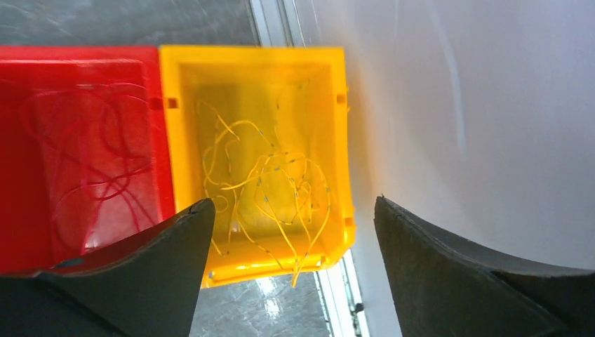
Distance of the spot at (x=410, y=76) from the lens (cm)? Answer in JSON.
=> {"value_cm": 15.1}
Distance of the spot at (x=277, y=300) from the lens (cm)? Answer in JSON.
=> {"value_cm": 29.7}
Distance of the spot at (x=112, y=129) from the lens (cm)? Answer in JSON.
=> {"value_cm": 24.9}
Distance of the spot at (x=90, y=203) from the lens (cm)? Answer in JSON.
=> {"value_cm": 25.1}
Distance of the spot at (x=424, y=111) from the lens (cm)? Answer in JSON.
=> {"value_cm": 14.9}
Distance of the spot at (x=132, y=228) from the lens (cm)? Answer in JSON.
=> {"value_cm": 26.0}
